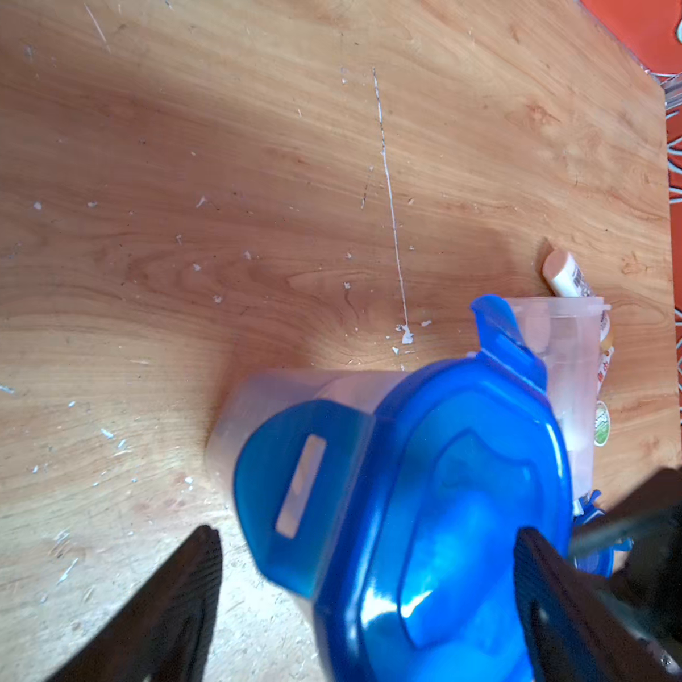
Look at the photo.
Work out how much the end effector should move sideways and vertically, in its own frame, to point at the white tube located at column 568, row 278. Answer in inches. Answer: right by 7.2 in; down by 1.3 in
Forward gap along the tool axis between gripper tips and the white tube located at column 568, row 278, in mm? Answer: approximately 281 mm
